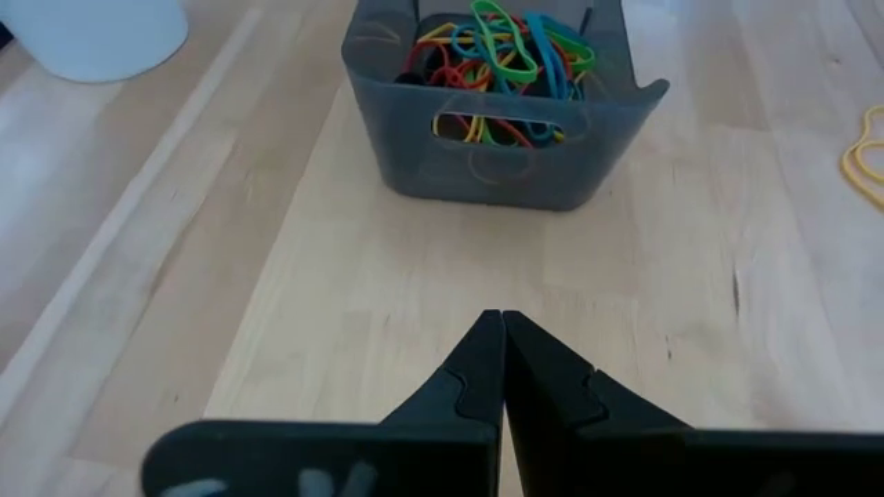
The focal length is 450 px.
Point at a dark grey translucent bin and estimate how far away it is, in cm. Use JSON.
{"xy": [434, 167], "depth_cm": 22.1}
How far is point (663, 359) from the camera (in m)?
0.205
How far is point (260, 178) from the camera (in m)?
0.254
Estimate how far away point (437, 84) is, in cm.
27.0
